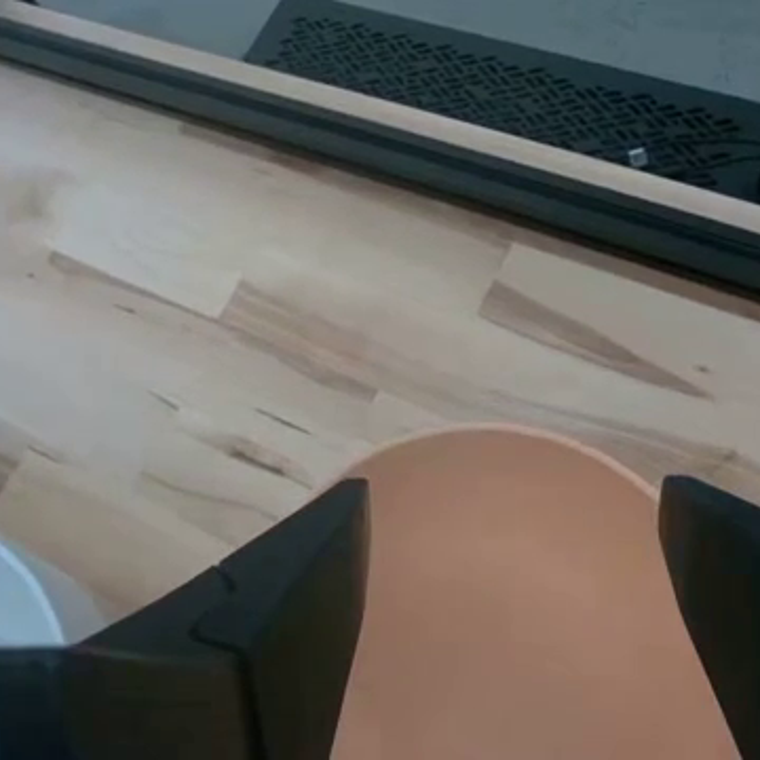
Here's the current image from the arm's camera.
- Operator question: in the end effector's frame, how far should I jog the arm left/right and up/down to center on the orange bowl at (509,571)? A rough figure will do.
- Right by 1 centimetre; down by 10 centimetres
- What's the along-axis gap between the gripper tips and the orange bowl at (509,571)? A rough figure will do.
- ~12 centimetres
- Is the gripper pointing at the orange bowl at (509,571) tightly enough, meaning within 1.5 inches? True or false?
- False
